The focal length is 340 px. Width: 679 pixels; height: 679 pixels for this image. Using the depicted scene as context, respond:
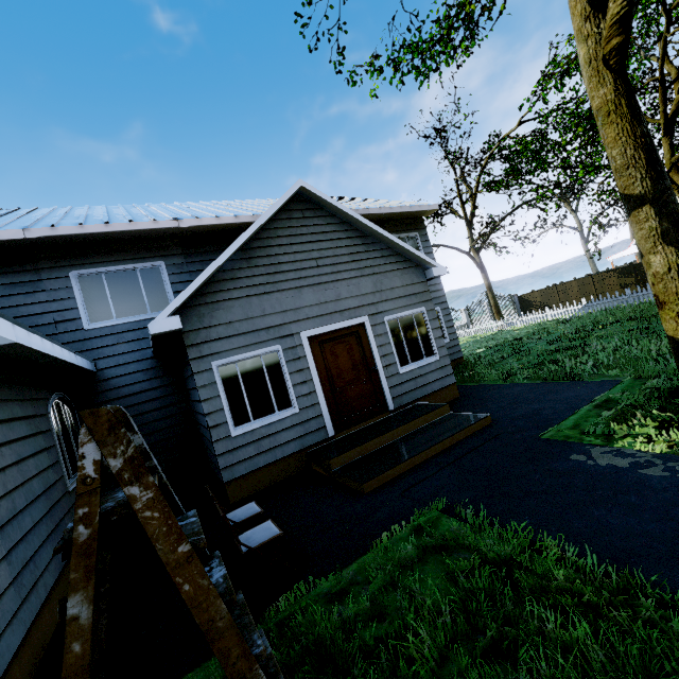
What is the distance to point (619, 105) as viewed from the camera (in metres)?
4.44

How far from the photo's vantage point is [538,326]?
1939 cm

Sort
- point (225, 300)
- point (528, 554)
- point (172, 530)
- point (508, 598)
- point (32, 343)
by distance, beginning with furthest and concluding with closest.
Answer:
point (225, 300) → point (32, 343) → point (528, 554) → point (508, 598) → point (172, 530)

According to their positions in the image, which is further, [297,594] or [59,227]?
[59,227]

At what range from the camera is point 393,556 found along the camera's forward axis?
3350mm

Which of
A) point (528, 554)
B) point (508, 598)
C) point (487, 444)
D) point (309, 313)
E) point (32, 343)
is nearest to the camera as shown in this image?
point (508, 598)

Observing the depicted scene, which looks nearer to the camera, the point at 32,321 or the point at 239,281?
the point at 239,281

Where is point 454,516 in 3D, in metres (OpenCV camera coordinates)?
(1.31, 2.00, 3.85)

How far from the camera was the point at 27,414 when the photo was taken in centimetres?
459

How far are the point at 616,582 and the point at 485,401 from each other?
5.68 m

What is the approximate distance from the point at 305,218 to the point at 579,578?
282 inches

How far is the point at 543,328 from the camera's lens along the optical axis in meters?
17.5

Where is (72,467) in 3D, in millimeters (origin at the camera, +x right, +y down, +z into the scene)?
(-4829, 2314, 6145)

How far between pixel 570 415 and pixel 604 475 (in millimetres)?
2122

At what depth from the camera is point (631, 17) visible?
417cm

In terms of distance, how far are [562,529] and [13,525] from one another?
545 cm

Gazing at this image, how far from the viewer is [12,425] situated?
4.08 metres

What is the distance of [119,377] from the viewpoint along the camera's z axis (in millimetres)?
7996

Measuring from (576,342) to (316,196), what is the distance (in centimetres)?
1004

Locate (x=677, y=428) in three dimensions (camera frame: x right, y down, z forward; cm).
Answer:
(440, 115, 442)

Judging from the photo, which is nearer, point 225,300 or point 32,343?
point 32,343

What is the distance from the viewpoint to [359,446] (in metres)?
6.21

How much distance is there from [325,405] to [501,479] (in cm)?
361
